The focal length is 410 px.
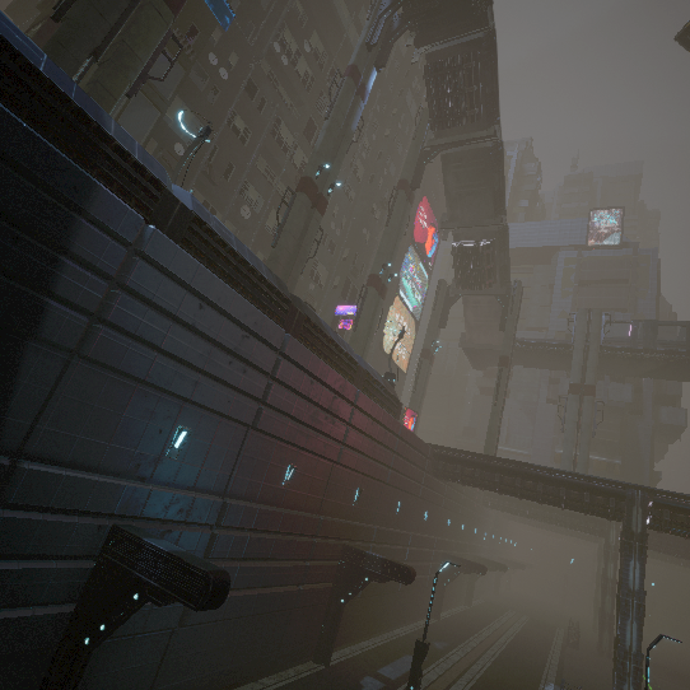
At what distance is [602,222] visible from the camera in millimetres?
60655

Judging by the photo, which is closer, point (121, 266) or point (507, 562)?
point (121, 266)

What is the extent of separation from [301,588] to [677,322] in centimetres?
4073

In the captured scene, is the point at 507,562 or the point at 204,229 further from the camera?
the point at 507,562

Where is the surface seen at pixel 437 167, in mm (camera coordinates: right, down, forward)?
(12394, -23495, 54036)

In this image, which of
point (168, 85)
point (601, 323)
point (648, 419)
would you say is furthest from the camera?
point (648, 419)

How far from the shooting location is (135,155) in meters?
10.7

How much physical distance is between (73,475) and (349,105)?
80.2 feet

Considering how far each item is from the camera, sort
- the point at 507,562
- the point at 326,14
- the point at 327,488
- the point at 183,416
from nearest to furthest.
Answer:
the point at 183,416 < the point at 327,488 < the point at 326,14 < the point at 507,562

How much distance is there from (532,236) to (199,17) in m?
56.9

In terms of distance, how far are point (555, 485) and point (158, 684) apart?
76.8 feet

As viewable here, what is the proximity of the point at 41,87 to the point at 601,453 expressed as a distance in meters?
53.1

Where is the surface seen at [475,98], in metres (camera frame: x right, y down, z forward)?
(9.66, -18.04, 29.87)

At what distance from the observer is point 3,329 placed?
27.2ft

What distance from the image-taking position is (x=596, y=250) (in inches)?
2225

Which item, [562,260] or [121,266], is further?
[562,260]

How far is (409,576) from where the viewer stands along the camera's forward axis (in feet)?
57.1

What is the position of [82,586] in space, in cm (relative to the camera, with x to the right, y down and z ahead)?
(-602, 556, 956)

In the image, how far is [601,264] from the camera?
2146 inches

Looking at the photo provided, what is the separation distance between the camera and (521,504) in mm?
43142

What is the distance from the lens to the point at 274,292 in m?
15.2

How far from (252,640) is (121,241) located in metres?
14.3

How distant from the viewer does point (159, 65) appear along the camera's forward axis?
20.8 m
